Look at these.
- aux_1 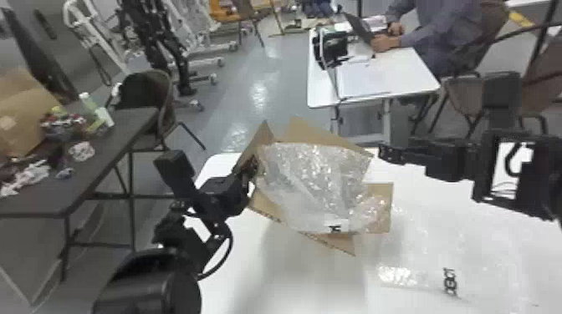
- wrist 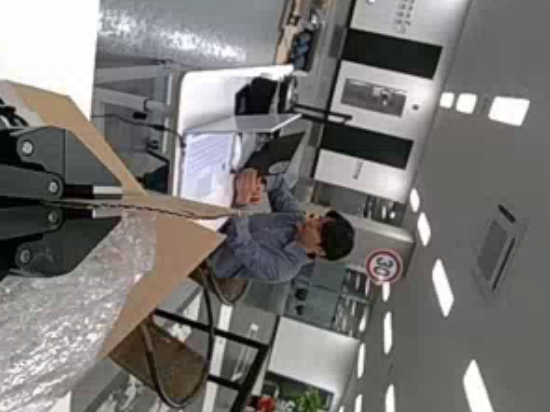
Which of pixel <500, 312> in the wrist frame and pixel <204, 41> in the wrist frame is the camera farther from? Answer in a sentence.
Comparing pixel <500, 312> in the wrist frame with pixel <204, 41> in the wrist frame, the object at greater depth is pixel <500, 312> in the wrist frame.

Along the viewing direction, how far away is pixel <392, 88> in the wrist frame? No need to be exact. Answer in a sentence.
Pixel <392, 88> in the wrist frame is at a depth of 31 ft.

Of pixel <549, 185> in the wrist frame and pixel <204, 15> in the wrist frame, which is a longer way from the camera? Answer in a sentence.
Between pixel <549, 185> in the wrist frame and pixel <204, 15> in the wrist frame, the one lying at greater depth is pixel <549, 185> in the wrist frame.

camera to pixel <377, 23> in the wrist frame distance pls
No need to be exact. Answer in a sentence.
The distance from the camera to pixel <377, 23> in the wrist frame comes out to 30 ft.

